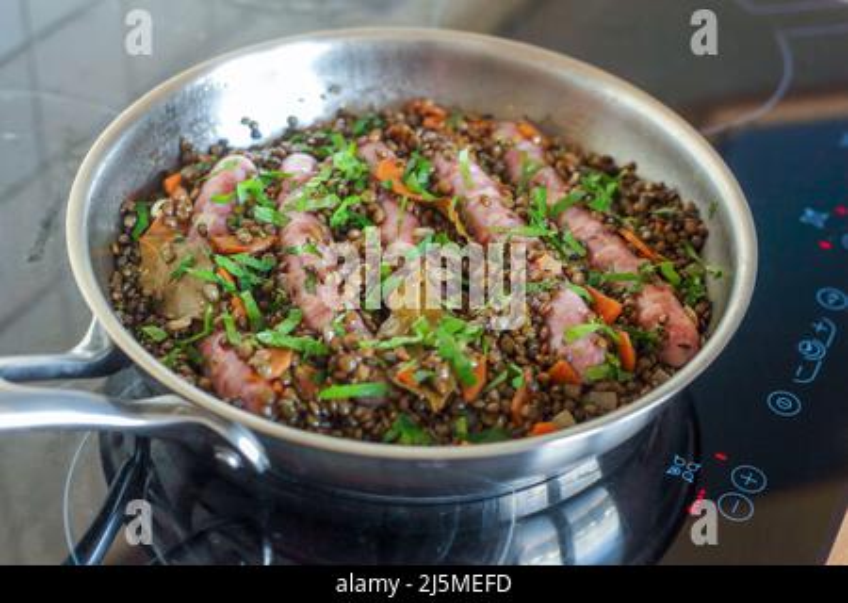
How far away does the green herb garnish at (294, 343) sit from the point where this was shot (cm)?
approx. 58.1 centimeters

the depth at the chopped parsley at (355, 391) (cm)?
approx. 56.2 centimeters

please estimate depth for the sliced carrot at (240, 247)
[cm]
approx. 62.4 centimeters

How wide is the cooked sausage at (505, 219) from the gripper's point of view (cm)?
approx. 3.0 centimeters

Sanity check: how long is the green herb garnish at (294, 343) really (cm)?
approx. 2.7 centimeters

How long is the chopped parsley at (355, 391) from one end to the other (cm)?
approx. 2.4 centimeters

